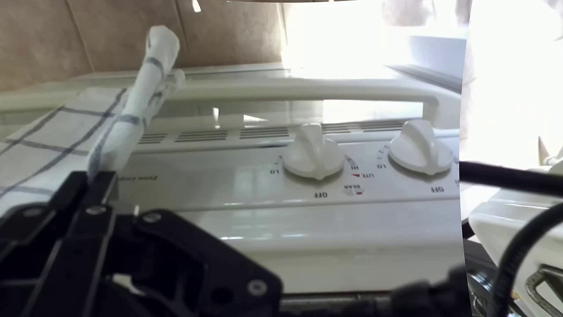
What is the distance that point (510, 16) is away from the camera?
832 millimetres

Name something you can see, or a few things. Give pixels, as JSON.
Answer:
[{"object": "knobs", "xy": [313, 151]}, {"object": "towel", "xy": [136, 103]}, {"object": "handle", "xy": [286, 90]}]

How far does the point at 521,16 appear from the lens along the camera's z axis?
2.705ft

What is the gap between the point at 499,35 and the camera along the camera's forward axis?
0.834 meters
